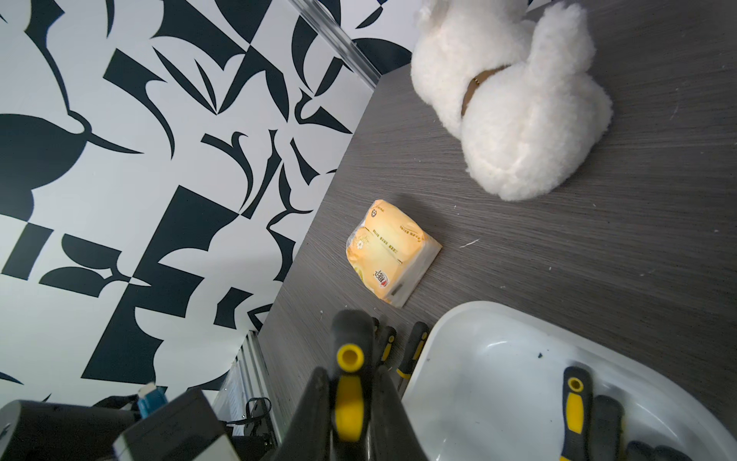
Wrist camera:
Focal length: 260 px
The actual distance between point (418,383) and point (216,191) is close to twenty-two inches.
The depth of point (418,383) is nine inches.
Point (216,191) sits twenty-four inches from the camera.
Point (555,221) has a depth from the camera of ten inches.
The distance from the camera to point (289,78) is twenty-five inches.
The straight-line distance between point (211,134) and point (555,221) is twenty-five inches.
